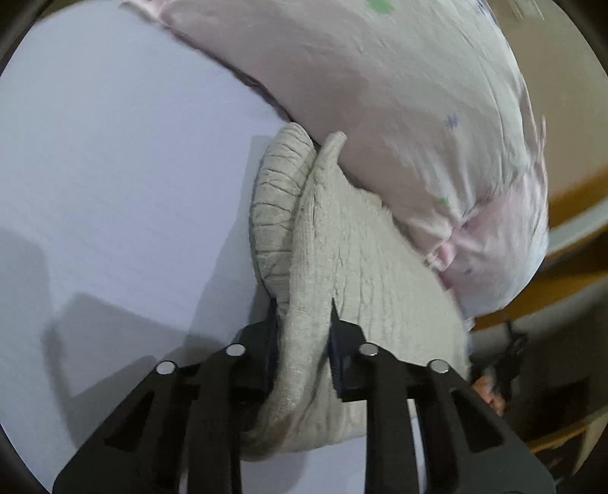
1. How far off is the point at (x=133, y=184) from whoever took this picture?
0.082 metres
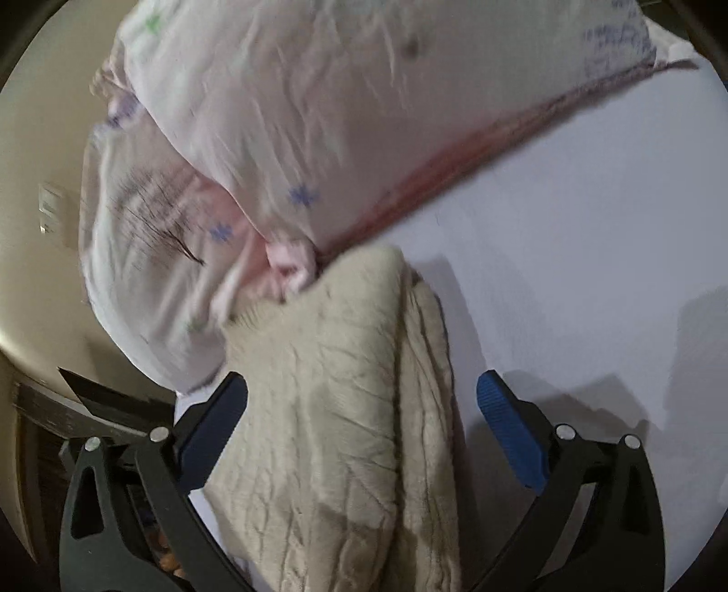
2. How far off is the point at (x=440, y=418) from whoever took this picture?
0.115 metres
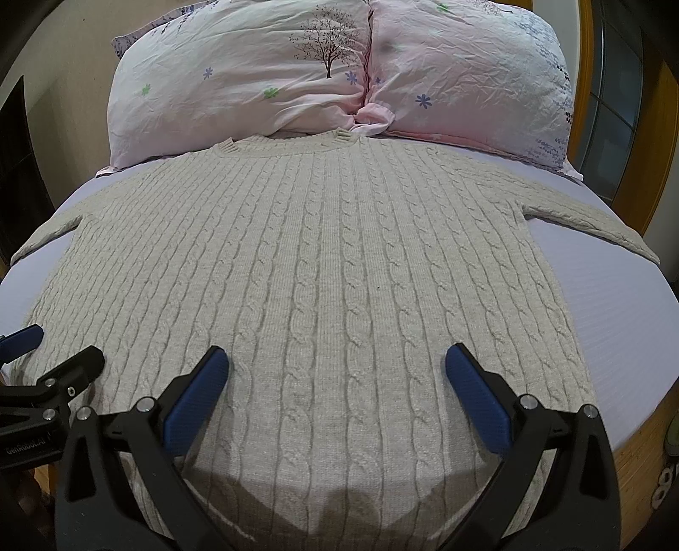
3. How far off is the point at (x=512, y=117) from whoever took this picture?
0.303 metres
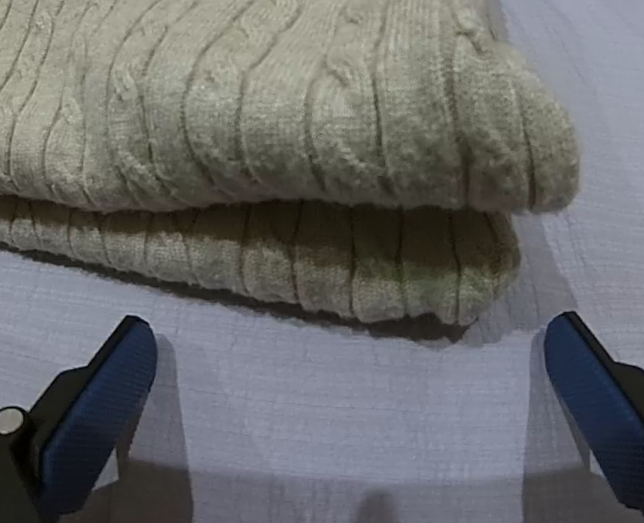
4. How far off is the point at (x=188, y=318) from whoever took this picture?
0.118 metres
